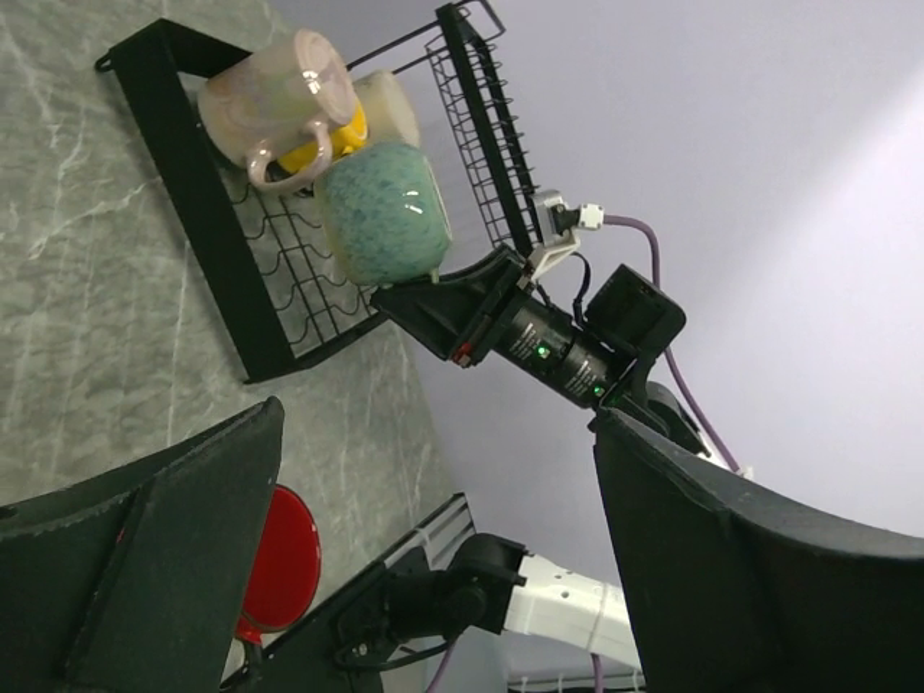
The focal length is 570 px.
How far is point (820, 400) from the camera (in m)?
0.731
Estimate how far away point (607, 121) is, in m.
0.790
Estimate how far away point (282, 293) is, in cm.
56.6
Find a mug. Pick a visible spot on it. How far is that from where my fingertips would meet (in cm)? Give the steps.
Where the fingertips would meet: at (437, 417), depth: about 14.9 cm
Mug: at (286, 94), depth: about 48.0 cm
Forward = object depth - fingertip depth = 48.0 - 14.9 = 33.1 cm
Right of the fingertips: about -14.3 cm
Down from the fingertips: about -23.7 cm
Total distance = sqrt(forward^2 + right^2 + down^2) = sqrt(33.1^2 + (-14.3)^2 + (-23.7)^2) = 43.1 cm
